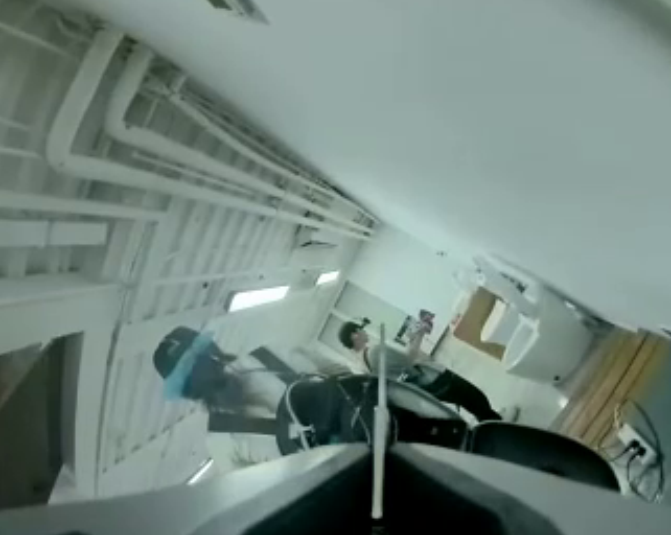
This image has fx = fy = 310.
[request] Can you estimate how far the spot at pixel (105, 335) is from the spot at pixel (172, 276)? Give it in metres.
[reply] approx. 0.67 m
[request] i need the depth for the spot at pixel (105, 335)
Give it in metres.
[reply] approx. 1.64 m
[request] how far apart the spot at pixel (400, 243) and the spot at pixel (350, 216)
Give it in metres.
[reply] approx. 1.03 m
